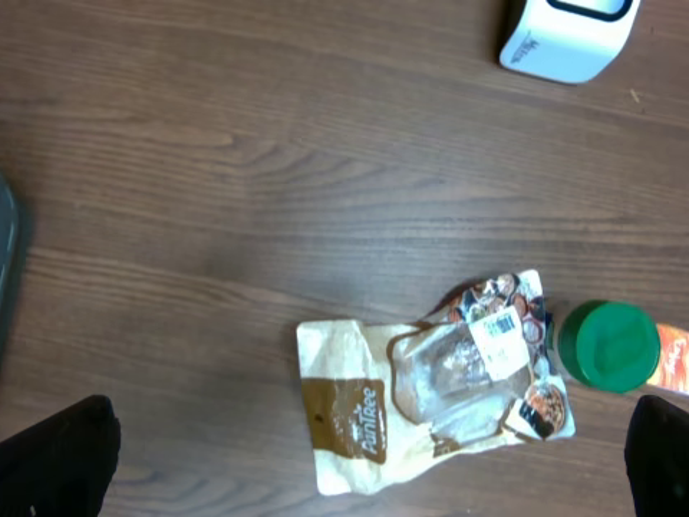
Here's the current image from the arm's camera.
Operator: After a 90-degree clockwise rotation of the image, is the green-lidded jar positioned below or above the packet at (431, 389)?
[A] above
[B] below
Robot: [B]
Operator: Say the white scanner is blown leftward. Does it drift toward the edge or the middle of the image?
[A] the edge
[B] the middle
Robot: [B]
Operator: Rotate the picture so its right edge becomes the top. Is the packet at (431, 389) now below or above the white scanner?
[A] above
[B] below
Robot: [B]
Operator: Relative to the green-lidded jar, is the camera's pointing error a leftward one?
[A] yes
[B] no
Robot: [A]
